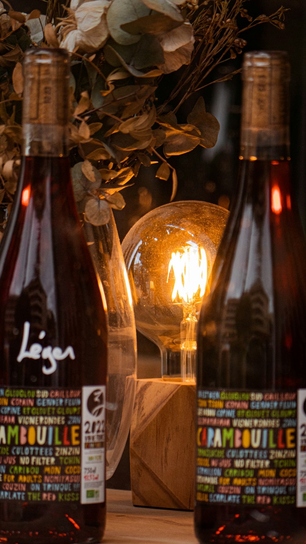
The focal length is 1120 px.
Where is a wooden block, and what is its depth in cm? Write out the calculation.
Location: (163, 444)
Edges: (162, 507), (163, 381)
Apparent size = √((163 − 162)² + (507 − 381)²) = 126 px
True size ≈ 9.1 cm
Distance = focal length × true size / apparent size = 1120 × 9.1 / 126 = 80.9 cm
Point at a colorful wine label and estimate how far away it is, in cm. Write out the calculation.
Location: (248, 447)
Edges: (240, 390), (254, 505)
Apparent size = √((254 − 240)² + (505 − 390)²) = 116 px
True size ≈ 6.8 cm
Distance = focal length × true size / apparent size = 1120 × 6.8 / 116 = 65.7 cm
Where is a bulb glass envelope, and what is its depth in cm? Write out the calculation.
Location: (171, 269)
Edges: (163, 377), (186, 200)
Apparent size = √((186 − 163)² + (377 − 200)²) = 178 px
True size ≈ 13.5 cm
Distance = focal length × true size / apparent size = 1120 × 13.5 / 178 = 84.9 cm
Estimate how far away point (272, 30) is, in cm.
90.9
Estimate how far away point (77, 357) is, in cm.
67.4
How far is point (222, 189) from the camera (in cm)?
95.3
